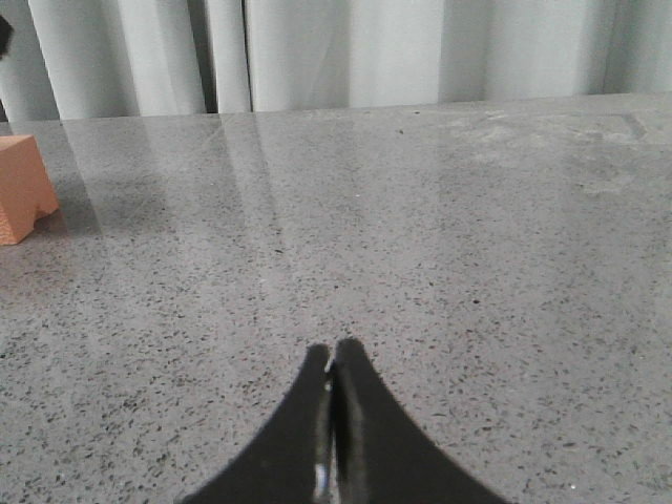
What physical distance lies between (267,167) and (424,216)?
0.173m

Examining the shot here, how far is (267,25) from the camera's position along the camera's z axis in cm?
59.5

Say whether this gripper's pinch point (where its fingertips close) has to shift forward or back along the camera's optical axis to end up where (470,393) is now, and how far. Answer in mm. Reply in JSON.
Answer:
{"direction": "forward", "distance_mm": 94}

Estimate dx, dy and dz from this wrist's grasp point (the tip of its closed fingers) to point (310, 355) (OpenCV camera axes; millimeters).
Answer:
(-7, -9, -12)

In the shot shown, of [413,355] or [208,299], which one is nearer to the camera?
[413,355]

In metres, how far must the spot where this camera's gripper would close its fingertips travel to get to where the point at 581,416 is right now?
0.126

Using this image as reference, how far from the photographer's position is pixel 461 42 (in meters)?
0.599

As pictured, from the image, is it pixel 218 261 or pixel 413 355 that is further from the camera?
pixel 218 261

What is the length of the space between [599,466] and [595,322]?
84mm

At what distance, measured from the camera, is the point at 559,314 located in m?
0.252

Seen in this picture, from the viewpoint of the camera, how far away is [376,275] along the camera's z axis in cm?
29.4

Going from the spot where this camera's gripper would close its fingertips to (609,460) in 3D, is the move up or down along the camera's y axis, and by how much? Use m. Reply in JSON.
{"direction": "down", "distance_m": 0.044}

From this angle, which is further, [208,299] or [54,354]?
[208,299]

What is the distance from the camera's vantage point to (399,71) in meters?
0.614

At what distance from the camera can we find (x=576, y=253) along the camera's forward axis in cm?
30.0

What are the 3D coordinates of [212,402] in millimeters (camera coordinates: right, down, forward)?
(-50, 67, 215)

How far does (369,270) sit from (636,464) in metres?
0.159

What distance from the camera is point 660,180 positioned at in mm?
384

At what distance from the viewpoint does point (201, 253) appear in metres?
0.331

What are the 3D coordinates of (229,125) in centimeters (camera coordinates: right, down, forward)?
(-11.9, -13.2, 60.0)

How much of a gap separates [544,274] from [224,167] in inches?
11.87

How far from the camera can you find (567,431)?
0.191 metres

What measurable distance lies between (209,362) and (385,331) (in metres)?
0.084

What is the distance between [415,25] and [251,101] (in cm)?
21.7

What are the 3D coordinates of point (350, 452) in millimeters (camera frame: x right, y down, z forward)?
(3, 34, 82)

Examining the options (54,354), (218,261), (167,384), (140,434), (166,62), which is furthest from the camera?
(166,62)

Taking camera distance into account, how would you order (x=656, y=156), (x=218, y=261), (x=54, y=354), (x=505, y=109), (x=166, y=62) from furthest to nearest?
(x=166, y=62), (x=505, y=109), (x=656, y=156), (x=218, y=261), (x=54, y=354)
